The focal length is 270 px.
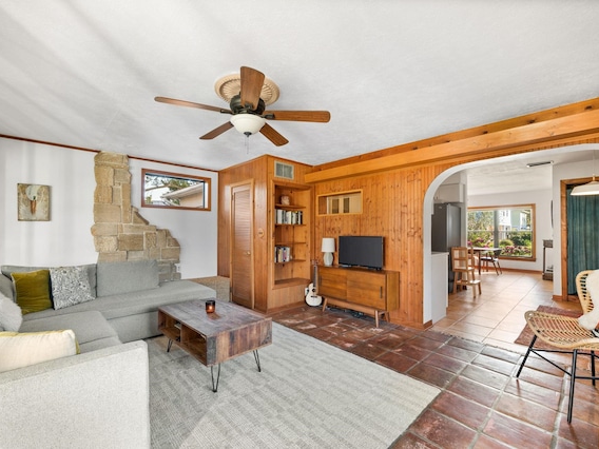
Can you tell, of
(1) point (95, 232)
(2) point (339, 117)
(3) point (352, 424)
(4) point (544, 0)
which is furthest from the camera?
(1) point (95, 232)

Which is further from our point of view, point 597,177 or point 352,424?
point 597,177

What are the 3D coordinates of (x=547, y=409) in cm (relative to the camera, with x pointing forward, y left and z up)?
(196, -176, -131)

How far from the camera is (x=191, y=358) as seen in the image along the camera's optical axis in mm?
2656

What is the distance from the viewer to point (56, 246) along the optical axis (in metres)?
3.70

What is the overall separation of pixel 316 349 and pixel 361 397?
2.91 feet

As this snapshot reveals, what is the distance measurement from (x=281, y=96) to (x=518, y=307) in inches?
197

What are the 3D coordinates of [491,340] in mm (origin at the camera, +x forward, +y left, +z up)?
(3172, -2211, -1340)

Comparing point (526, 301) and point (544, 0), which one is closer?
point (544, 0)

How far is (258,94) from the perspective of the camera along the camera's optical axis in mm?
1789

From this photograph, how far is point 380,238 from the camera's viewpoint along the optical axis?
3891 mm

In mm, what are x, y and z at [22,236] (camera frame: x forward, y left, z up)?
(3479, 3532, -156)

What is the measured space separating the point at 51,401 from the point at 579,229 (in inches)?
280

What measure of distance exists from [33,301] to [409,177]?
179 inches

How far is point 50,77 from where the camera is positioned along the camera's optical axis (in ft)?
6.80

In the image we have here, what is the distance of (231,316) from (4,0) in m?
2.44

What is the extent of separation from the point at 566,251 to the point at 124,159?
7564 mm

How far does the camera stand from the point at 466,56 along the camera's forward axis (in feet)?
5.98

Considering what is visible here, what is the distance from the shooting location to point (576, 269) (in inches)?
194

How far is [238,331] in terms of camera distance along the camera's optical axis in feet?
7.32

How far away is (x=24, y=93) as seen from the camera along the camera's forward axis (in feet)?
7.68

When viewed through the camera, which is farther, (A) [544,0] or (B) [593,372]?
(B) [593,372]

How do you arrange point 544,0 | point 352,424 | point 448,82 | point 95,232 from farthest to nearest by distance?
point 95,232 > point 448,82 > point 352,424 > point 544,0
